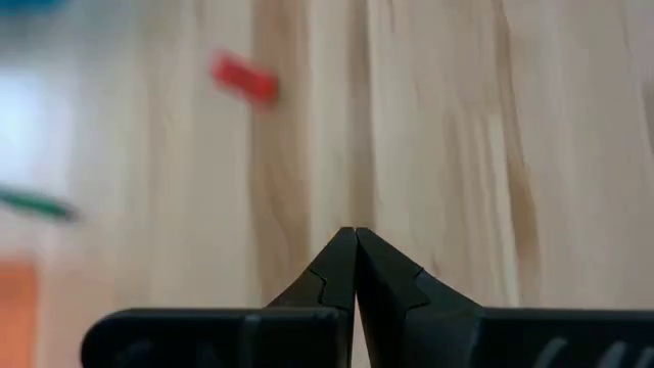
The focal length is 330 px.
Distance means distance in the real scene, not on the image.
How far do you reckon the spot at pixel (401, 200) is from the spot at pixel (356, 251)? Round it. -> 14 centimetres
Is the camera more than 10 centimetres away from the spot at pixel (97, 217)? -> yes
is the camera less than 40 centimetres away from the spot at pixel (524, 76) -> yes
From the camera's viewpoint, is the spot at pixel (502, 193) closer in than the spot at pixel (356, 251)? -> no
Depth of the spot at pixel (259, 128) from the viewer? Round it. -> 23 centimetres
